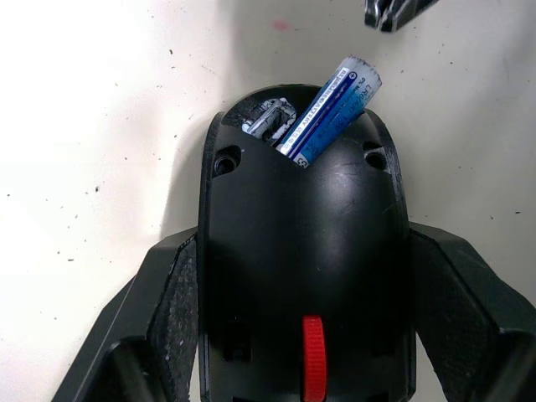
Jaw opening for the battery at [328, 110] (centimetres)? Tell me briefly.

The true width of the battery at [328, 110] is 1.2 centimetres.

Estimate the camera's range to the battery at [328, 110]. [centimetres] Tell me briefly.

The battery at [328, 110] appears at a camera distance of 9.3 centimetres.

